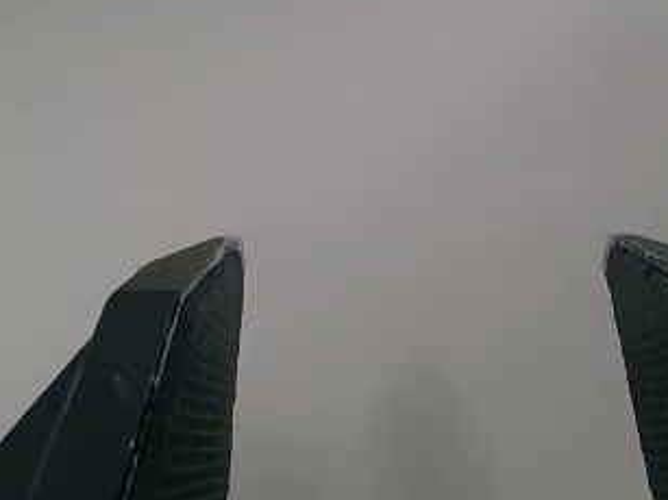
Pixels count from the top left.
Point (x=225, y=244) is at a depth of 9.5 centimetres.
Point (x=220, y=459) is at a depth of 8.3 centimetres.
Point (x=177, y=272) is at a depth of 8.3 centimetres.
Point (x=458, y=431) is at a depth of 13.4 centimetres.
Point (x=120, y=335) is at a depth of 7.2 centimetres.
Point (x=427, y=481) is at a depth of 12.8 centimetres.
